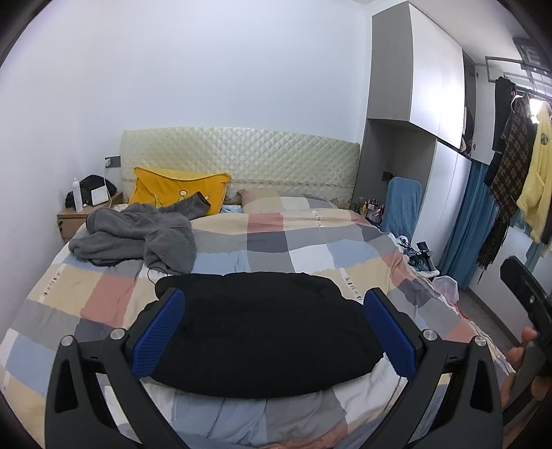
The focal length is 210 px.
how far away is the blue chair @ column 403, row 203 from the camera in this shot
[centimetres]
Close to 124.0 cm.
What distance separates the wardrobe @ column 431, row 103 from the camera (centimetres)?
It's roughly 93.6 cm from the lens.
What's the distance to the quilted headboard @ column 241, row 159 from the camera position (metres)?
It's 1.335 m away.
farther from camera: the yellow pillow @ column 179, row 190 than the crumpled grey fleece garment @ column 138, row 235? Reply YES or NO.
YES
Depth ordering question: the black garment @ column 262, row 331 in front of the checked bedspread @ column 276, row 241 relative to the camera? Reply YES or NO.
YES
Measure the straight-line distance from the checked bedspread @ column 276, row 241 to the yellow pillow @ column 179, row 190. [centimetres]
It's about 68.3 cm.
